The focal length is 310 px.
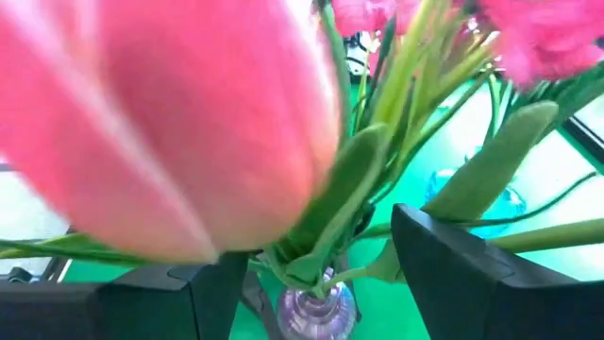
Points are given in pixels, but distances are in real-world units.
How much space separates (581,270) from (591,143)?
0.793 ft

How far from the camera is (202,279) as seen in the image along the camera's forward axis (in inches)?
2.42

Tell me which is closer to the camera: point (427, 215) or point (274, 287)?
point (427, 215)

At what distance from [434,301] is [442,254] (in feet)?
0.048

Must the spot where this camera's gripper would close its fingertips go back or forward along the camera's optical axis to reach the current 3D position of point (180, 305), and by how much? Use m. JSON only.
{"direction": "back", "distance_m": 0.056}

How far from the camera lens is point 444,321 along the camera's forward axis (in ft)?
0.255

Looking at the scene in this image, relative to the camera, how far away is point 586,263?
33.7 cm

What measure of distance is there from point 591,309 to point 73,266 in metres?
0.437

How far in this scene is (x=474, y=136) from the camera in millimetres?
488

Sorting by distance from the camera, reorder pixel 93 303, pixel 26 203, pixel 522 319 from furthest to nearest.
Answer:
1. pixel 26 203
2. pixel 522 319
3. pixel 93 303

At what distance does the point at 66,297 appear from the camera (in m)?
0.033

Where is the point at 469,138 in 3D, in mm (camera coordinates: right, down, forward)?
(270, -48, 485)

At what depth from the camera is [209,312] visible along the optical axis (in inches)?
2.57

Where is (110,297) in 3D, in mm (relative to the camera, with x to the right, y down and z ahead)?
(-22, 15, 36)

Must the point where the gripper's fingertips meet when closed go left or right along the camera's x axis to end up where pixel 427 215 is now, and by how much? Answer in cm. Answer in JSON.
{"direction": "right", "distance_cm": 2.9}

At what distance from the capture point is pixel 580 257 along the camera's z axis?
0.342 m

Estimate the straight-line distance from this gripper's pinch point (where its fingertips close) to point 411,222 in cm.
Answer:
2.9

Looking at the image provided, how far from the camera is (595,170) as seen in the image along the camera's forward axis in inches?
17.17

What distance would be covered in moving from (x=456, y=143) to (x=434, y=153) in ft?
0.157

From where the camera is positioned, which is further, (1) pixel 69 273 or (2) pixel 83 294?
(1) pixel 69 273

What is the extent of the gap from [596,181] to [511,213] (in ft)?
0.846

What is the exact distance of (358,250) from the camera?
350 millimetres

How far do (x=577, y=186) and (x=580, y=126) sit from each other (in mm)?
136

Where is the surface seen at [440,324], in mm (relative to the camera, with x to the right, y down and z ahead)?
(37, 41, 79)

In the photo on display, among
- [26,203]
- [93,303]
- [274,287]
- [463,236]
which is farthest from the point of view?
[26,203]

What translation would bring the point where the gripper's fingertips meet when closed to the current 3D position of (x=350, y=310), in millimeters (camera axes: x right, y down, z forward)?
(32, 101, 147)

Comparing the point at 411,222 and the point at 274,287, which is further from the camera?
the point at 274,287
